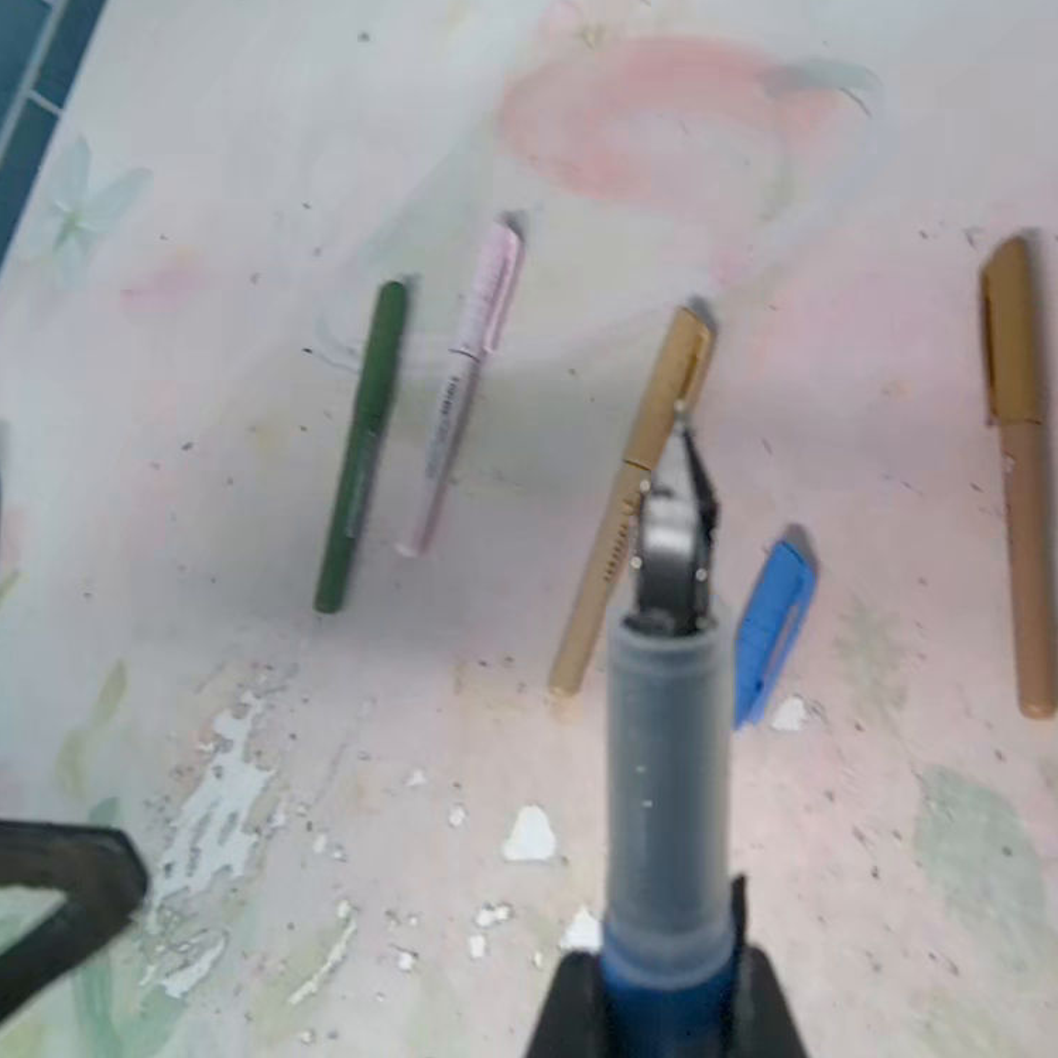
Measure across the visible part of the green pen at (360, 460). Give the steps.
Actual span ≈ 13.9 cm
Edges: (328, 612), (398, 282)
Apparent span = sqrt((398 - 328)^2 + (612 - 282)^2) = 337 px
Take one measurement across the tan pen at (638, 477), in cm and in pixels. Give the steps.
Actual span ≈ 13.7 cm
Edges: (558, 692), (700, 315)
Apparent span = sqrt((700 - 558)^2 + (692 - 315)^2) = 403 px
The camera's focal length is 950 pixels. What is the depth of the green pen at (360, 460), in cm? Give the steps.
Distance from the camera = focal length * actual span / apparent span = 950 * 13.9 / 337 = 39.2 cm
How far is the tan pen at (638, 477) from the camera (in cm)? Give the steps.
Distance from the camera = focal length * actual span / apparent span = 950 * 13.7 / 403 = 32.3 cm
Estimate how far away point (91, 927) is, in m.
0.175
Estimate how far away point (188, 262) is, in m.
0.523
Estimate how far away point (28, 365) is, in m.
0.564
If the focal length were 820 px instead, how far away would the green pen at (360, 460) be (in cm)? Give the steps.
Distance from the camera = focal length * actual span / apparent span = 820 * 13.9 / 337 = 33.8 cm
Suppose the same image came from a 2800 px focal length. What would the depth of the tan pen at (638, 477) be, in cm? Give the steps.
Distance from the camera = focal length * actual span / apparent span = 2800 * 13.7 / 403 = 95.2 cm
